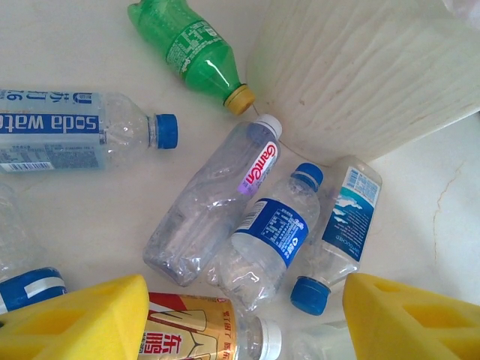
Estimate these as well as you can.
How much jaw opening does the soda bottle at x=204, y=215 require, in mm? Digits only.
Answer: 52
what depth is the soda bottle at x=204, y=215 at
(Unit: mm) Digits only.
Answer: 237
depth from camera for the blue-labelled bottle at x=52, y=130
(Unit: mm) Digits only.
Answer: 215
